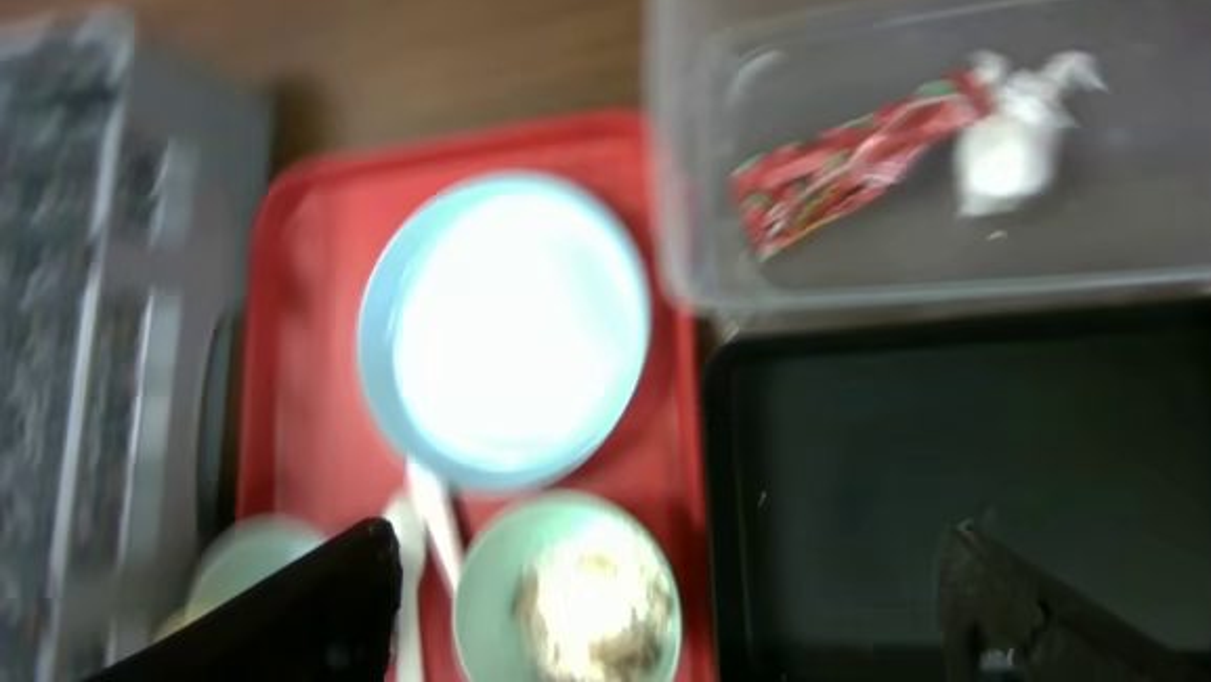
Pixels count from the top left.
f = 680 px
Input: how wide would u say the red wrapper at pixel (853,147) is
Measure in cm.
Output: 4.1
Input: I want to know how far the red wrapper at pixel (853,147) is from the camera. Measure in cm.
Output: 35.6
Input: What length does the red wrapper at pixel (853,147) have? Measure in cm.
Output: 13.9
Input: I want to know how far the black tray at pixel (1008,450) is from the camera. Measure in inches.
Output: 13.3
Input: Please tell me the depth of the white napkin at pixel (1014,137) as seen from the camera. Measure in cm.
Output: 32.3
